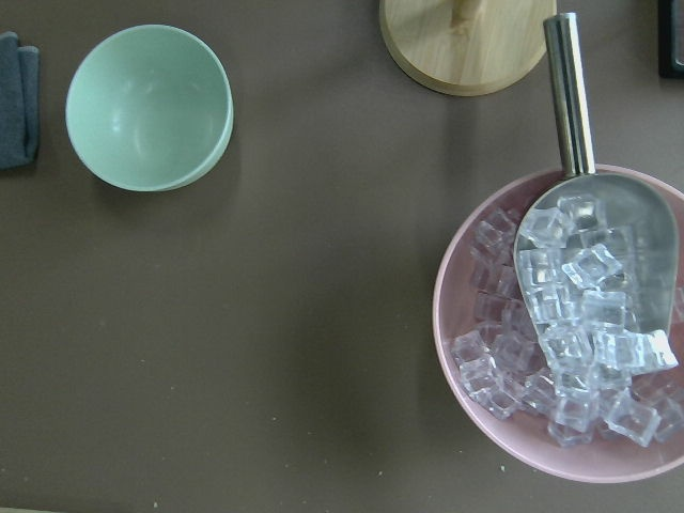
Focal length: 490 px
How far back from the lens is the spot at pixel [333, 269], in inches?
16.6
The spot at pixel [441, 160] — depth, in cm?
42.3
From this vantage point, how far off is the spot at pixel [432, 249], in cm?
41.6
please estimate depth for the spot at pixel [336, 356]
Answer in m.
0.415
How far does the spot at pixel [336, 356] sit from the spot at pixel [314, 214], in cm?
12.2
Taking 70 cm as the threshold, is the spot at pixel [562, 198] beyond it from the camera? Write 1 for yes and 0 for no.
0
